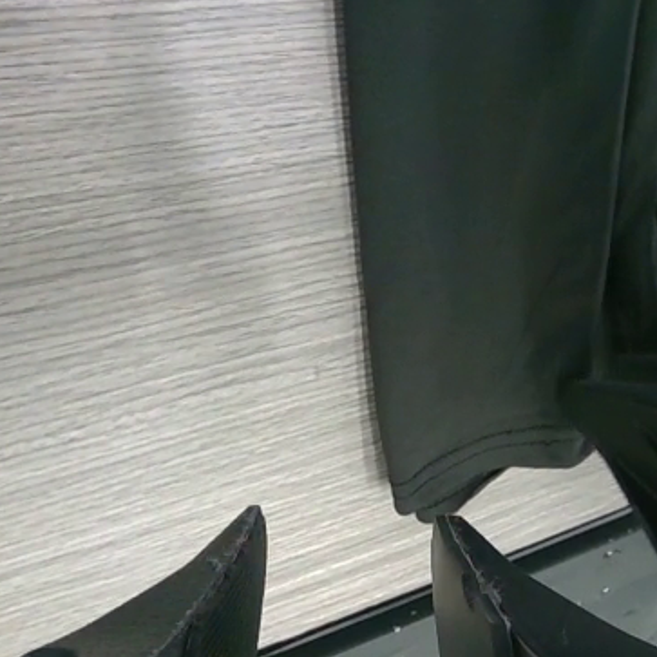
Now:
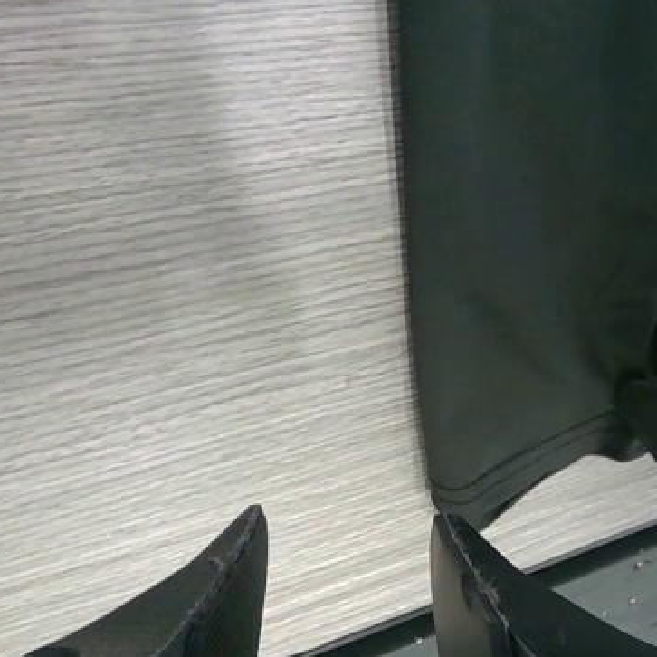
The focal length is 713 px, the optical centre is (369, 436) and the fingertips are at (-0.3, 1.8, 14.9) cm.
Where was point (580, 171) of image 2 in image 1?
[522, 172]
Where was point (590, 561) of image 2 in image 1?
[563, 550]
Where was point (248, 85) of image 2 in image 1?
[214, 97]
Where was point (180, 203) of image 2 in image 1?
[154, 205]
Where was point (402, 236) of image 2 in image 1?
[357, 235]
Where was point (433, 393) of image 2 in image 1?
[387, 385]
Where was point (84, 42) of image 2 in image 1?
[63, 59]
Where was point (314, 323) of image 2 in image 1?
[283, 317]
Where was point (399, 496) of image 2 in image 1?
[371, 485]
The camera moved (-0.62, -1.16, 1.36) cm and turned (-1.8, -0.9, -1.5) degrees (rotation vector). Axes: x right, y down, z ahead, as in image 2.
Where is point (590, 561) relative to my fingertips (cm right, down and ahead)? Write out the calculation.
Same point in image 1: (563, 550)
Lens distortion: small
With the camera's turn undone = (563, 550) rotated by (1.8, 0.9, 1.5) degrees = (571, 533)
Disparity in y = 533 − 561 = -28 px
Pixels from centre = 533 − 436 = 97 px
Depth = (focal length × move down − pixels from centre × move ahead) ÷ disparity = (713 × (-1.16) − 97 × 1.36) ÷ (-28) = (-827.08 − 131.92) ÷ (-28) = -959 ÷ (-28) = 34.2 cm
Right of the camera = (x − centre x) × depth ÷ focal length = (590 − 369) × 34.2 ÷ 713 = 10.6 cm
Down from the camera = (y − centre y) × depth ÷ focal length = (561 − 436) × 34.2 ÷ 713 = 6.0 cm
Offset = (right, down, depth) − fingertips = (10.6, 6.0, 34.2) − (-0.3, 1.8, 14.9) = (10.9, 4.2, 19.3) cm
Between the fingers? no
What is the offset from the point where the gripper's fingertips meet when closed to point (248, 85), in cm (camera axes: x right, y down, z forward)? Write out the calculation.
Same point in image 1: (214, 97)
Lens distortion: small
With the camera's turn undone = (214, 97) rotated by (1.8, 0.9, 1.5) degrees = (233, 66)
Disparity in y = 66 − 85 = -19 px
Pixels from centre = 66 − 436 = -370 px
Depth = (focal length × move down − pixels from centre × move ahead) ÷ disparity = (713 × (-1.16) − (-370) × 1.36) ÷ (-19) = (-827.08 − (-503.2)) ÷ (-19) = -323.88 ÷ (-19) = 17.0 cm
Right of the camera = (x − centre x) × depth ÷ focal length = (248 − 369) × 17.0 ÷ 713 = -2.9 cm
Down from the camera = (y − centre y) × depth ÷ focal length = (85 − 436) × 17.0 ÷ 713 = -8.4 cm
Offset = (right, down, depth) − fingertips = (-2.9, -8.4, 17.0) − (-0.3, 1.8, 14.9) = (-2.6, -10.2, 2.1) cm
Between the fingers? no
